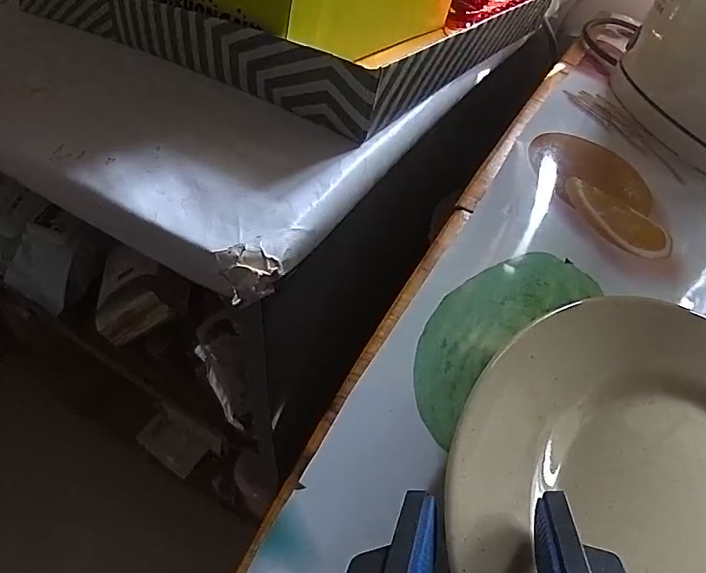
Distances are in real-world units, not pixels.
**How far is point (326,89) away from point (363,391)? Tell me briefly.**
Straight line: 5.1 in.

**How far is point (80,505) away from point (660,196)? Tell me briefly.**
Straight line: 31.5 in.

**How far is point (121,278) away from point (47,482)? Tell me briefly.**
Straight line: 18.4 in.

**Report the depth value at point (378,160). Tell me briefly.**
It's 8.8 in away.

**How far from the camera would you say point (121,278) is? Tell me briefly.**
Around 17.3 in.

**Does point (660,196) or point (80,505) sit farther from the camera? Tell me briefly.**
That would be point (80,505).

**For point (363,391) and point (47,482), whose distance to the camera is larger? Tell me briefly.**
The farther one is point (47,482).

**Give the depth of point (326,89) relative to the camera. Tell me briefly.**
8.3 in, roughly.

